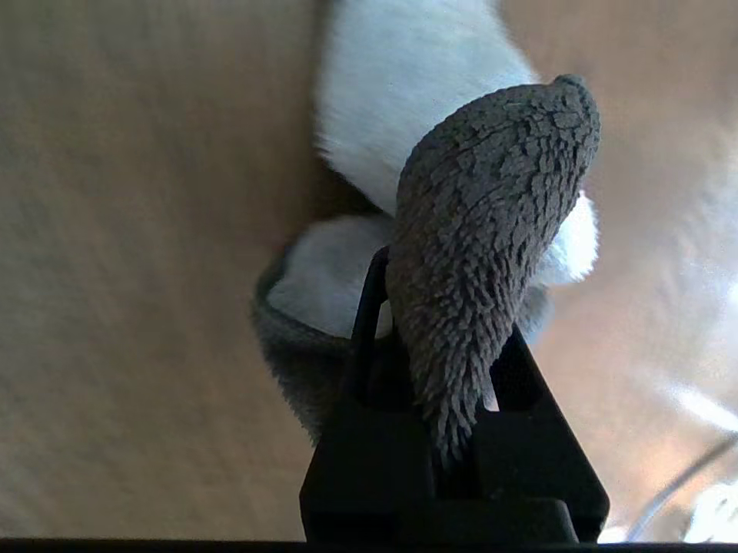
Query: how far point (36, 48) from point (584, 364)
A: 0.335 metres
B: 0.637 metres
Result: A
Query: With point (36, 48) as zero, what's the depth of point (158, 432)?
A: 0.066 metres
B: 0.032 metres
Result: A
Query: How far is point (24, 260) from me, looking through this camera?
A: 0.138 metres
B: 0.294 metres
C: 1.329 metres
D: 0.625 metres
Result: A
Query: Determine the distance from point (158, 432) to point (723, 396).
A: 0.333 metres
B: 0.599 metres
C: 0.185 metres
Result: B
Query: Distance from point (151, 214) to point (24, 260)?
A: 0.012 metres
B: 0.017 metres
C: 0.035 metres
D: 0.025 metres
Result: C
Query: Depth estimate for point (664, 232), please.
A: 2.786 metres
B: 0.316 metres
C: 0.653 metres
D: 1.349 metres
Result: B
